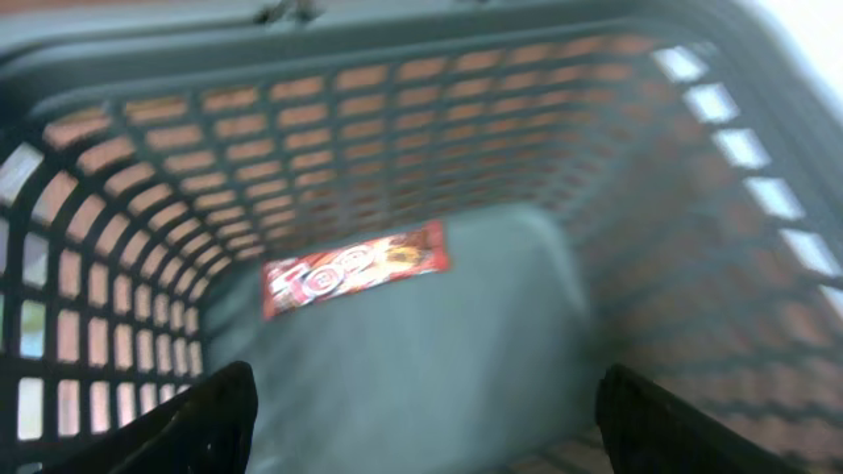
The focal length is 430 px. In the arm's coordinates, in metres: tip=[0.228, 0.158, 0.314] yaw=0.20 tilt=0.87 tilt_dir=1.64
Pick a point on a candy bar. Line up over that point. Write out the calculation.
Candy bar: pixel (353, 267)
Where the gripper would land: (369, 411)
Error right in the image ≈ -0.022 m
Error up in the image ≈ 0.123 m
Image right, in the arm's axes = (cos(yaw), sin(yaw)) = (cos(0.20), sin(0.20)) = (0.980, 0.199)
Image up, in the arm's axes = (-sin(yaw), cos(yaw)) = (-0.199, 0.980)
Move = error right × image right + error up × image up = -0.022 × (0.980, 0.199) + 0.123 × (-0.199, 0.980) = (-0.046, 0.116) m
New position = tip + move = (0.228, 0.158) + (-0.046, 0.116) = (0.182, 0.274) m
Distance to move = √((-0.046)² + 0.116²) = 0.125 m
Lined up already (within 0.02 m)? 0.125 ≥ 0.02, so no
